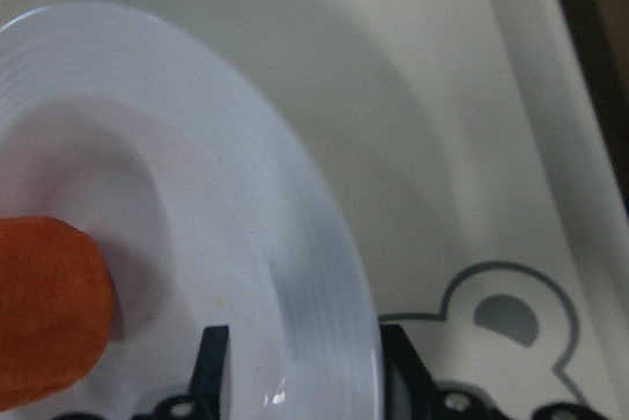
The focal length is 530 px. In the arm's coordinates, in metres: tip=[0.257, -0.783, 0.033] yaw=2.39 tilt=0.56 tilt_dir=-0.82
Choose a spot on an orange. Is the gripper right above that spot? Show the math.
Orange: pixel (8, 296)
Going straight down, the gripper lands at: (302, 360)
Error right in the image ≈ -0.095 m
Error up in the image ≈ 0.014 m
Image right, in the arm's axes = (cos(yaw), sin(yaw)) = (cos(2.39), sin(2.39)) = (-0.731, 0.683)
Image up, in the arm's axes = (-sin(yaw), cos(yaw)) = (-0.683, -0.731)
Move = error right * image right + error up * image up = -0.095 * (-0.731, 0.683) + 0.014 * (-0.683, -0.731) = (0.060, -0.075) m
Goal = tip + move = (0.257, -0.783) + (0.060, -0.075) = (0.317, -0.858) m
Length of the move = sqrt(0.060^2 + (-0.075)^2) = 0.096 m
Lined up (within 0.02 m)? 0.096 >= 0.02, so no
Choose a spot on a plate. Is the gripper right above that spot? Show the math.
Plate: pixel (90, 116)
Going straight down, the gripper lands at: (302, 360)
Error right in the image ≈ -0.079 m
Error up in the image ≈ 0.076 m
Image right, in the arm's axes = (cos(yaw), sin(yaw)) = (cos(2.39), sin(2.39)) = (-0.731, 0.683)
Image up, in the arm's axes = (-sin(yaw), cos(yaw)) = (-0.683, -0.731)
Move = error right * image right + error up * image up = -0.079 * (-0.731, 0.683) + 0.076 * (-0.683, -0.731) = (0.006, -0.110) m
Goal = tip + move = (0.257, -0.783) + (0.006, -0.110) = (0.263, -0.893) m
Length of the move = sqrt(0.006^2 + (-0.110)^2) = 0.110 m
Lined up (within 0.02 m)? 0.110 >= 0.02, so no
